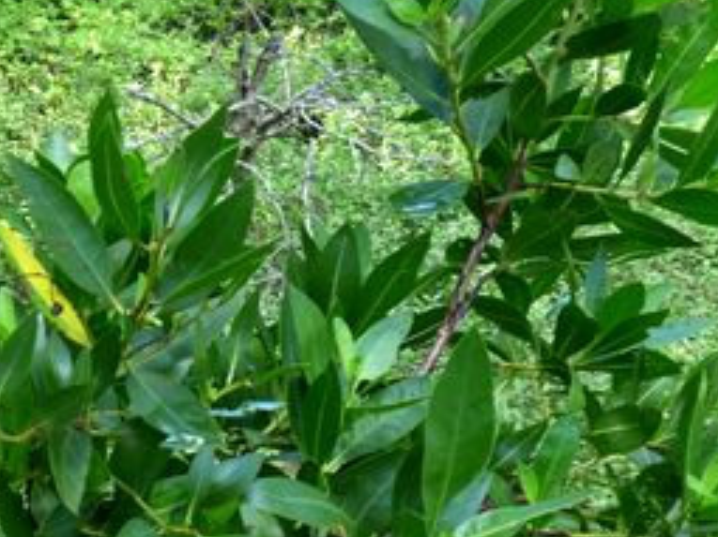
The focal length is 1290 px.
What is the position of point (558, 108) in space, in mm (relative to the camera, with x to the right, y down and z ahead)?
(141, -112, 920)

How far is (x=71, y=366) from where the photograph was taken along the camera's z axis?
2.87 ft

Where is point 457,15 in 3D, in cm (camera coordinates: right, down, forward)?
(6, -16, 84)

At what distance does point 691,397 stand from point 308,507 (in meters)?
0.26

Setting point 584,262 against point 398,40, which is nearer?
point 398,40

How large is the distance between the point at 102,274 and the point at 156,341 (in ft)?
0.21

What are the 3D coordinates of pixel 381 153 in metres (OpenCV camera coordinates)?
(0.08, -0.37, 4.29)

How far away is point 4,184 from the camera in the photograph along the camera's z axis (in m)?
5.30

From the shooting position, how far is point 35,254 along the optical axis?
3.11ft

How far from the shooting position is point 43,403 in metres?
0.81

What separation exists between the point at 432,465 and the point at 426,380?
0.60ft

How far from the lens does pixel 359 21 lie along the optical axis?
0.82 metres

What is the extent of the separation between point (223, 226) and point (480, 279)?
0.93 ft

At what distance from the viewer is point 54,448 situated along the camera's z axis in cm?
81

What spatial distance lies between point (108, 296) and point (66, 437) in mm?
95

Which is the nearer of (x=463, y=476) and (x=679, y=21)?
(x=463, y=476)

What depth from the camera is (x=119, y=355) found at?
0.84 meters

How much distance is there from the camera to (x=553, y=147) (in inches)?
38.3

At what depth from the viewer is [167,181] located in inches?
33.7

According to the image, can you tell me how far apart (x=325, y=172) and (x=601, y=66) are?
14.4 ft

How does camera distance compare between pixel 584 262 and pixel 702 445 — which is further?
pixel 584 262
